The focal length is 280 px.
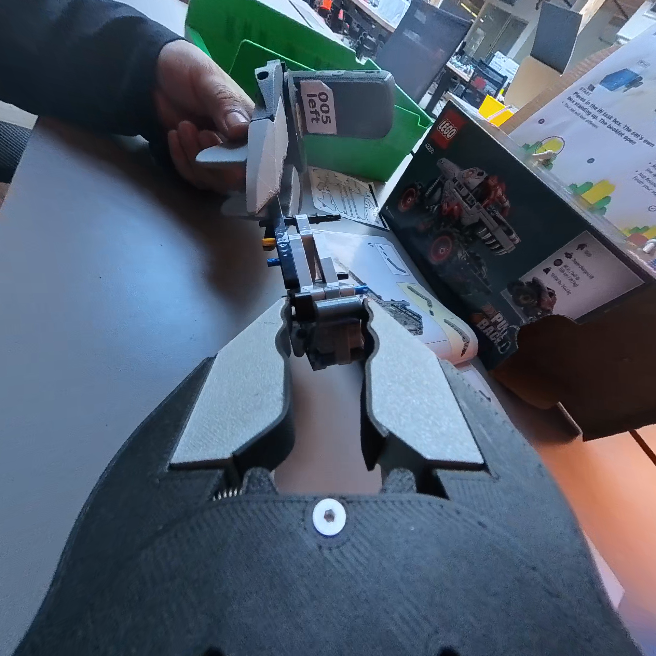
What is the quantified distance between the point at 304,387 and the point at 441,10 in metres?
1.917

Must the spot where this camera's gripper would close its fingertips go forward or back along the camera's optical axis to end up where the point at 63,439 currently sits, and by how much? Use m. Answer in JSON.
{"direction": "back", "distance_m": 0.023}

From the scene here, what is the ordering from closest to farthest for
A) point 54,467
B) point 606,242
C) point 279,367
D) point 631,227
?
1. point 279,367
2. point 54,467
3. point 606,242
4. point 631,227

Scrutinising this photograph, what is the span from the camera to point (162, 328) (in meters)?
0.178

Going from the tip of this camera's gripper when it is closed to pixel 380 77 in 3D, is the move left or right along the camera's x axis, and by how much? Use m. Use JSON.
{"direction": "right", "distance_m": 0.042}

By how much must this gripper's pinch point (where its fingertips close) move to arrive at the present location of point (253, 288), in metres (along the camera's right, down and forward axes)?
(-0.061, -0.018, 0.073)

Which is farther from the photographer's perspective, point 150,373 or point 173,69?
point 173,69

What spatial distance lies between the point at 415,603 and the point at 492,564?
1.4cm

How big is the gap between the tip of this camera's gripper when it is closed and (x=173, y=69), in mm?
221

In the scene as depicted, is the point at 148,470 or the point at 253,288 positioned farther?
the point at 253,288

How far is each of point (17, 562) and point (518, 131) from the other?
0.587 metres

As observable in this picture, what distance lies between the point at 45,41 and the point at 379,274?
322 millimetres

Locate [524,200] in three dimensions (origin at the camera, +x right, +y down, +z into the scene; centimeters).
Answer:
(17.6, -11.4, 24.7)

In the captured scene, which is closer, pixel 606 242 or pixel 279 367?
pixel 279 367

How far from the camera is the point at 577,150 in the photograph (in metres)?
0.337

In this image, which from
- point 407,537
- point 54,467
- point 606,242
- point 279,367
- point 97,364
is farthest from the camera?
point 606,242

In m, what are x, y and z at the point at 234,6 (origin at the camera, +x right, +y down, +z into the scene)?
(-0.124, -0.424, 0.363)

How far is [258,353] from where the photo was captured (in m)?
0.096

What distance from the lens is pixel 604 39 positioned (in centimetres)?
475.6

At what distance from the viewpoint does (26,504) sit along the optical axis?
114 millimetres

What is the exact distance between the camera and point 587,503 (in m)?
0.241

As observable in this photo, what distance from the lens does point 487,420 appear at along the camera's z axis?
0.073 m

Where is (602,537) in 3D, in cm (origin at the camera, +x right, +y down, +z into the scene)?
(22.6, 17.2, 22.6)

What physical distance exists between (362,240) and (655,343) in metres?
0.271

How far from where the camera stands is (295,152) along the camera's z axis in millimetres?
236

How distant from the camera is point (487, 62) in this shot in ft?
13.616
